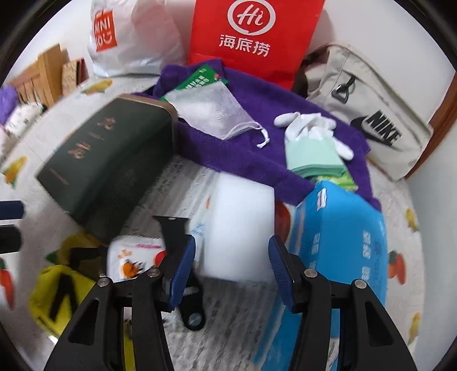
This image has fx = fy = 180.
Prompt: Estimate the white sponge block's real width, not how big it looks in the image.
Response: roughly 1.9 inches

